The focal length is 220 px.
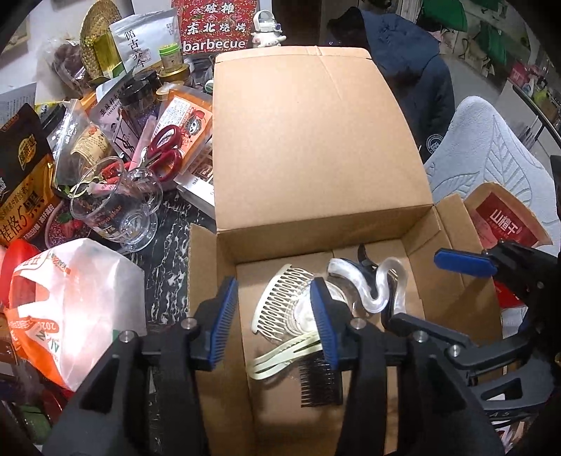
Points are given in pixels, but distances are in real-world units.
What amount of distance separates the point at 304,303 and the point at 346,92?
0.232 meters

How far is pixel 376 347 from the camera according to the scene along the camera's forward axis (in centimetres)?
6.3

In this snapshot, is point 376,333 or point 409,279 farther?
point 409,279

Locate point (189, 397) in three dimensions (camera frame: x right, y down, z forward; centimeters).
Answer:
(-2.5, 4.8, 4.4)

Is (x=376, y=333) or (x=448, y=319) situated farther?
(x=448, y=319)

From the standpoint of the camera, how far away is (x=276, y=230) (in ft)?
0.636

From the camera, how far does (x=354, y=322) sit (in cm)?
7.8

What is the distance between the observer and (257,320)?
21.7 centimetres

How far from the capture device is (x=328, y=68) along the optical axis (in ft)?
0.626

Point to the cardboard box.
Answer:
(316, 140)

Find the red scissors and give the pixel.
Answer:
[165, 147]

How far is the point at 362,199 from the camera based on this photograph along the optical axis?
180 mm

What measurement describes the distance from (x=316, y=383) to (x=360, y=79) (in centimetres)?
33.8

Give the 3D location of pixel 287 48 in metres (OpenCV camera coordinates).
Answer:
(0.013, -0.220, 0.193)

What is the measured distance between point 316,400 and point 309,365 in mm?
47

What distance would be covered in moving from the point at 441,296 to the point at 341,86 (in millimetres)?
260

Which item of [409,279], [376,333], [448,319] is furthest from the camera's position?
[409,279]

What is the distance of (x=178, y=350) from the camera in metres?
0.062

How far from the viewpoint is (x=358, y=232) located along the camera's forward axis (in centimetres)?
21.7
